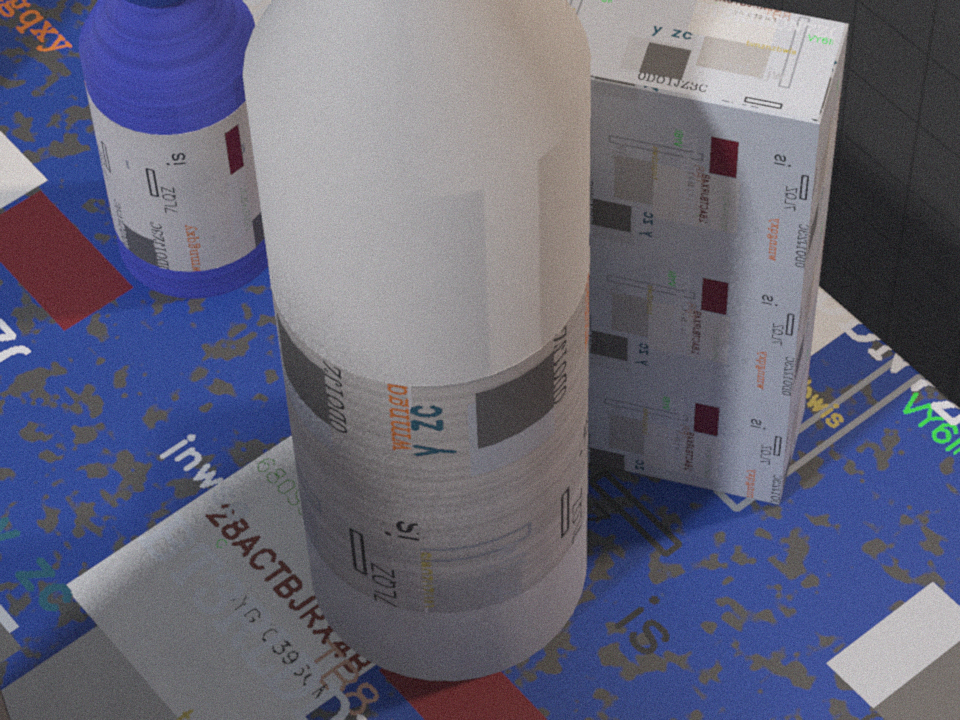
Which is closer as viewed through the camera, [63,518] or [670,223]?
[670,223]

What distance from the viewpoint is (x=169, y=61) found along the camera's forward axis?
883 millimetres

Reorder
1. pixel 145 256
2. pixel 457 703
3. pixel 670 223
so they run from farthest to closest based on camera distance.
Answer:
1. pixel 145 256
2. pixel 457 703
3. pixel 670 223

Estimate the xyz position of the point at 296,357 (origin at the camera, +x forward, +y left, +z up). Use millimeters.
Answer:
(773, 50, 1)

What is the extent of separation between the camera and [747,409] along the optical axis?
2.869 ft

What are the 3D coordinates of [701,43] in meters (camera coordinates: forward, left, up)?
(0.780, -0.061, 0.087)

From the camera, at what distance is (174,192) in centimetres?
92.2

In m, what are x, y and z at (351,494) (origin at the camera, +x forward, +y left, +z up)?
(0.806, 0.037, -0.038)

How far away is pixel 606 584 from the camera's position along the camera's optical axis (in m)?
0.895

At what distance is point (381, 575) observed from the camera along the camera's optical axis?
0.834 metres

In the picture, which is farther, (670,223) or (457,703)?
(457,703)

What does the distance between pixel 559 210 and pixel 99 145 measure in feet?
0.839

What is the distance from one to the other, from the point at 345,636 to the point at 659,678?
9.8cm

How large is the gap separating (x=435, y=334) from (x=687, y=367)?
15.3cm

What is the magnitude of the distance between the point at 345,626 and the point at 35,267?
0.624 feet

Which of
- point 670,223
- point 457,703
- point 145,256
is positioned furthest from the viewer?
point 145,256

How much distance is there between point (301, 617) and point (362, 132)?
9.81 inches

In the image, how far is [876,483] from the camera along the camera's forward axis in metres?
0.915

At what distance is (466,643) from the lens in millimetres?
859

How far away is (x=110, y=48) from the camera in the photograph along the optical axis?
88.7 centimetres

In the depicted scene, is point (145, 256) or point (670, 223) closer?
point (670, 223)

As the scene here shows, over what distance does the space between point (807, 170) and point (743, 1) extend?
0.616 meters

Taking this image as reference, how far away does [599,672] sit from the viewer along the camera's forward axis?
876 millimetres
